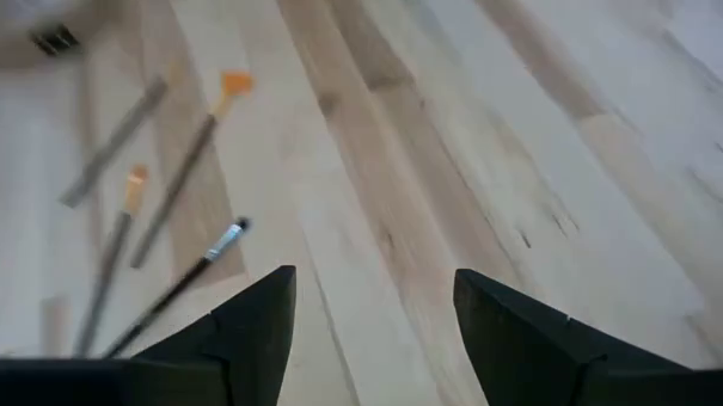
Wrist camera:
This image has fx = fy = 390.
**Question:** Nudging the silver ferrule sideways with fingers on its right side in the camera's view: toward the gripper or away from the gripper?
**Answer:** away from the gripper

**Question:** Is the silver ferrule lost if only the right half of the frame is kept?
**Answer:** yes

